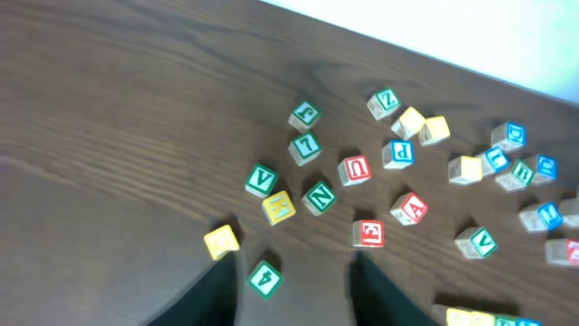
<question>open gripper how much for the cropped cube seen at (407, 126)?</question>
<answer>4 cm</answer>
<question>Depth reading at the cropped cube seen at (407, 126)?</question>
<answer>41 cm</answer>
